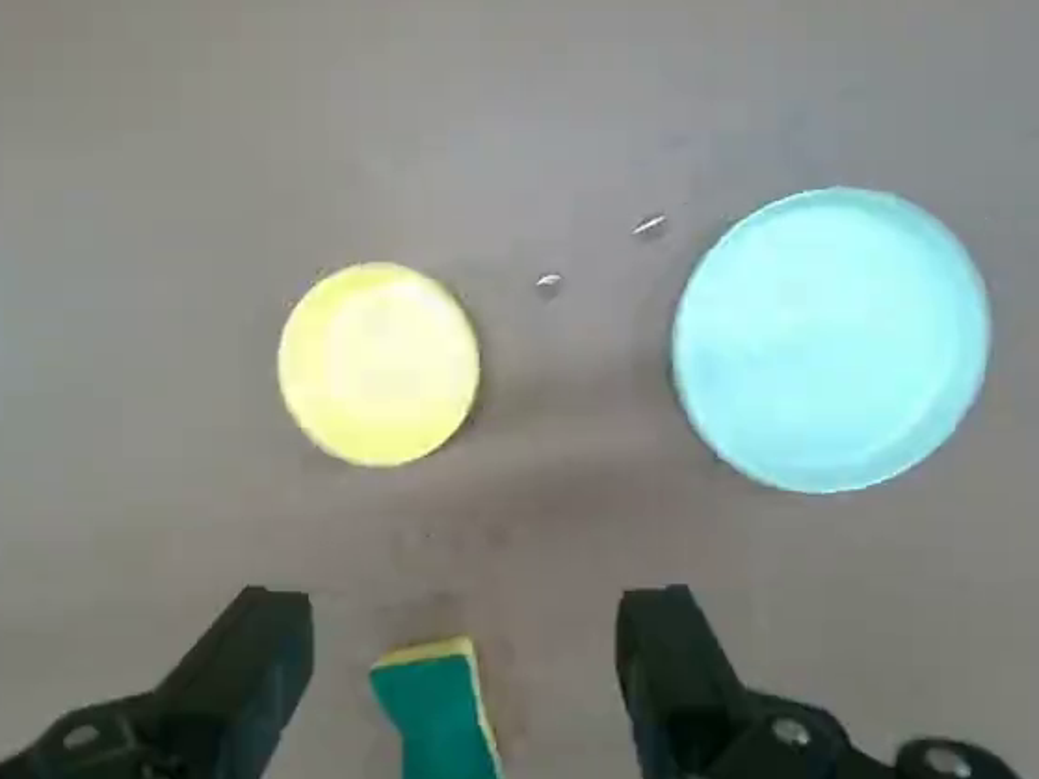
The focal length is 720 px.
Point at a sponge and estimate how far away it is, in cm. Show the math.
Pixel: (437, 718)
Endpoints: (398, 732), (485, 712)
Size in the image = sqrt((485 - 398)^2 + (732 - 712)^2) = 89 px
Real size: about 5.9 cm
Depth = focal length * real size / size in the image = 720 * 5.9 / 89 = 47.7 cm
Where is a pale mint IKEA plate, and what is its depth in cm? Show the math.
Pixel: (831, 337)
Endpoints: (671, 341), (989, 341)
Size in the image = 989 - 671 = 318 px
Real size: about 18.6 cm
Depth = focal length * real size / size in the image = 720 * 18.6 / 318 = 42.1 cm
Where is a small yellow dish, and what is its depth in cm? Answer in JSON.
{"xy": [378, 363], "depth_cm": 46.4}
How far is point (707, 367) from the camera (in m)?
0.452
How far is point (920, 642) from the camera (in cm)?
47.2
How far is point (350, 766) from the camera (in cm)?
51.5
